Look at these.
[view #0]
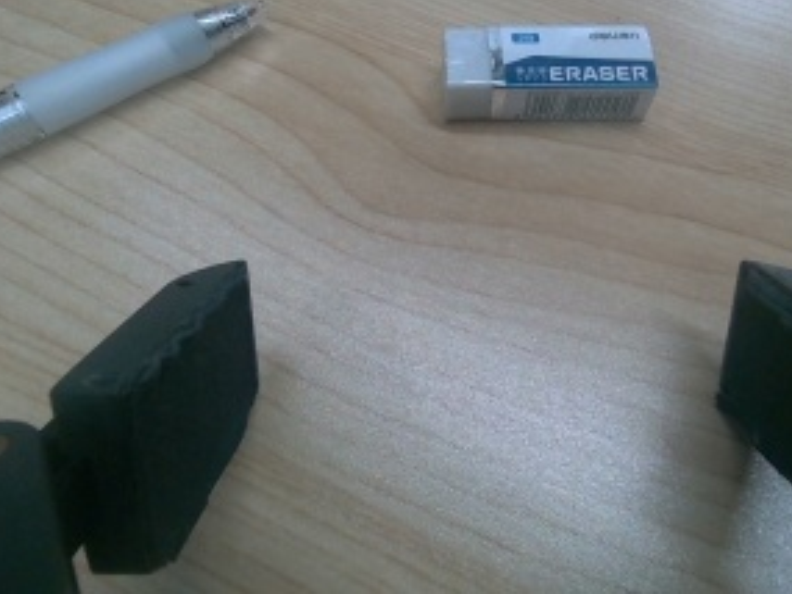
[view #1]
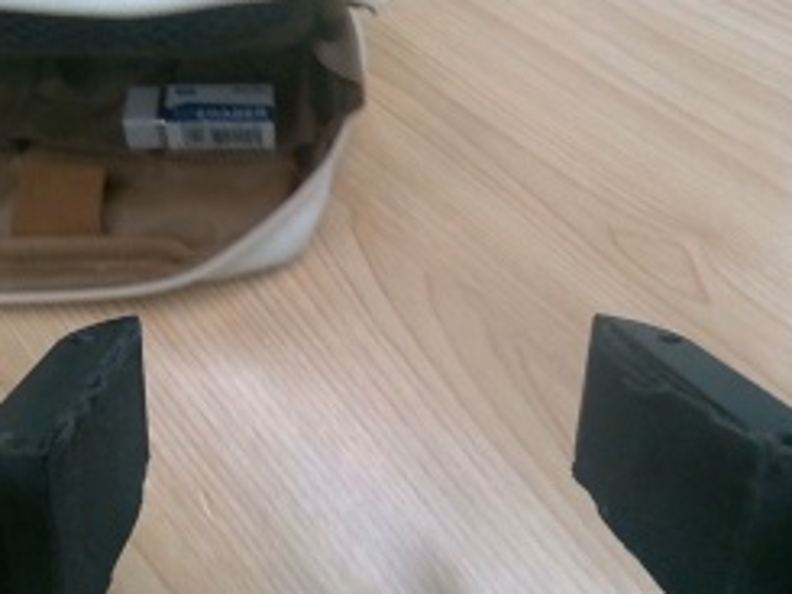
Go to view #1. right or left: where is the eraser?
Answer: left
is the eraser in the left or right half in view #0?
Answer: right
